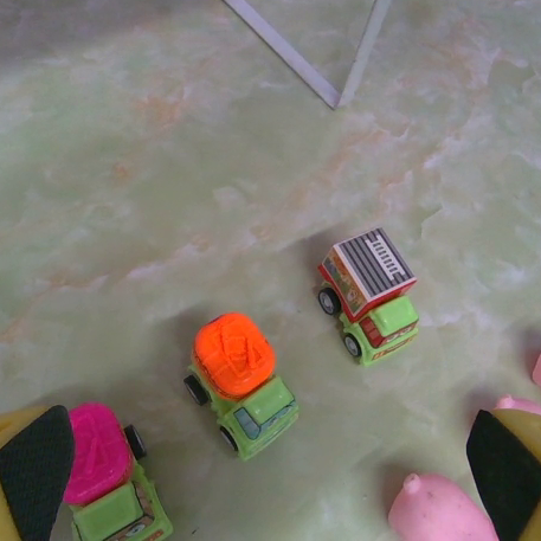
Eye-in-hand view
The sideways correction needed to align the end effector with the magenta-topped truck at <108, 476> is 2.0 in left.
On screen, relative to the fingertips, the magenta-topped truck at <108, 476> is lower.
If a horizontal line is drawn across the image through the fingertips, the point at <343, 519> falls below it.
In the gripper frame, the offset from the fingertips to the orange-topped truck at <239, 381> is 0.5 in left, 1.9 in down and 2.1 in forward.
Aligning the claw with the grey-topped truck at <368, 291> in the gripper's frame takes 1.5 in right and 1.2 in down.
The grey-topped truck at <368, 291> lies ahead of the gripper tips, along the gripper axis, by 3.5 in.
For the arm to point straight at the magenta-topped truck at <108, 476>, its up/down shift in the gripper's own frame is 2.3 in down.
